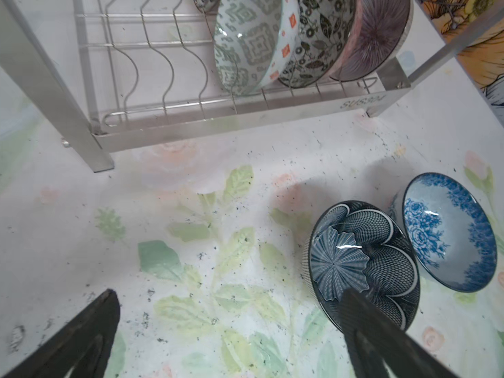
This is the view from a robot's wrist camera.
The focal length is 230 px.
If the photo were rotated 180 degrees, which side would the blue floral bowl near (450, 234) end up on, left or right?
left
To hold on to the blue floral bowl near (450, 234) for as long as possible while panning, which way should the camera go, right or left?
right
